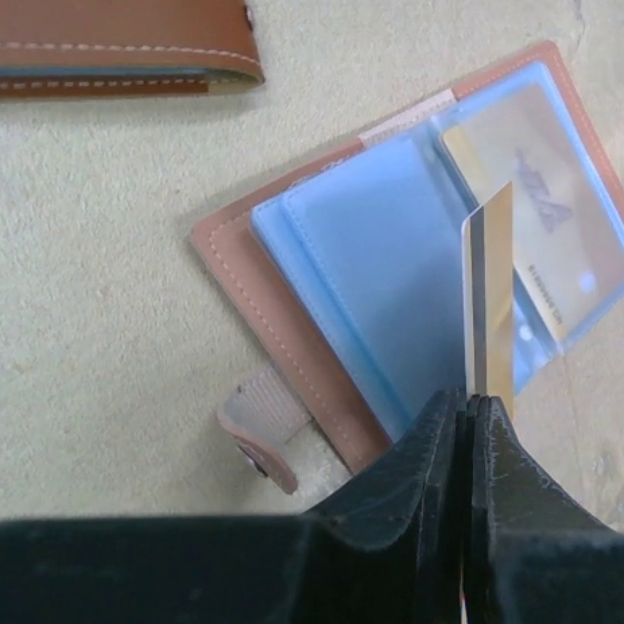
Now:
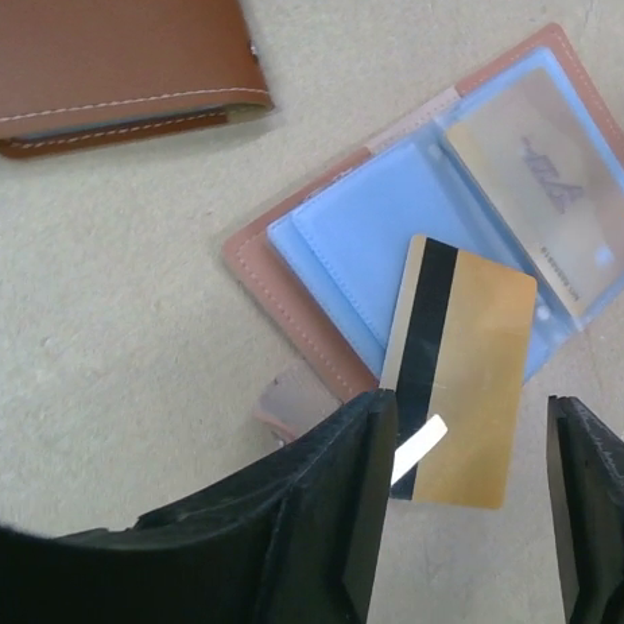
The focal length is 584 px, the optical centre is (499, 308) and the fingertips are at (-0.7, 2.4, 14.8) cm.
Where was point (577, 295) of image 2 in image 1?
[560, 318]
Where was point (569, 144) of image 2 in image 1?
[560, 164]
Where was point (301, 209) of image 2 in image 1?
[288, 195]
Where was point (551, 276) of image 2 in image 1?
[537, 296]
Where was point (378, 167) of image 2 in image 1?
[371, 161]
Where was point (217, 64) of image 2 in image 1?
[209, 22]
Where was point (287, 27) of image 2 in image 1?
[282, 1]
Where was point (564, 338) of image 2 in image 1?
[544, 361]
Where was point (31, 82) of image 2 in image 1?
out of view
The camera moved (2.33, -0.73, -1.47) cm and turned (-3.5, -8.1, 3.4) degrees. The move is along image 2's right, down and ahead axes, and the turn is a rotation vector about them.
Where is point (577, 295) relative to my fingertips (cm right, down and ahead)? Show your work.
In image 1: (560, 318)
Lens distortion: small
With the camera's turn undone = (560, 318) rotated by (3.5, 8.1, -3.4) degrees = (645, 276)
Disparity in x = 645 - 577 = 68 px
Pixels from centre = 645 - 499 = 146 px
Depth = (focal length * move right - pixels from centre * move ahead) / disparity = (584 * 2.33 - 146 * (-1.47)) / 68 = (1360.72 - (-214.62)) / 68 = 1575.34 / 68 = 23.2 cm
Right of the camera = (x - centre x) * depth / focal length = (577 - 499) * 23.2 / 584 = 3.1 cm
Down from the camera = (y - centre y) * depth / focal length = (295 - 308) * 23.2 / 584 = -0.5 cm
From the fingertips = (right, down, depth) - fingertips = (3.1, -0.5, 23.2) - (-0.7, 2.4, 14.8) = (3.8, -2.9, 8.4) cm
Between the fingers? no
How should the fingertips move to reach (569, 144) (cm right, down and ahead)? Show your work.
In image 1: (560, 164)
Lens distortion: small
With the camera's turn undone = (560, 164) rotated by (3.5, 8.1, -3.4) degrees = (637, 115)
Disparity in x = 637 - 569 = 68 px
Pixels from centre = 637 - 499 = 138 px
Depth = (focal length * move right - pixels from centre * move ahead) / disparity = (584 * 2.33 - 138 * (-1.47)) / 68 = (1360.72 - (-202.86)) / 68 = 1563.58 / 68 = 23.0 cm
Right of the camera = (x - centre x) * depth / focal length = (569 - 499) * 23.0 / 584 = 2.8 cm
Down from the camera = (y - centre y) * depth / focal length = (144 - 308) * 23.0 / 584 = -6.5 cm
From the fingertips = (right, down, depth) - fingertips = (2.8, -6.5, 23.0) - (-0.7, 2.4, 14.8) = (3.5, -8.9, 8.2) cm
Between the fingers? no
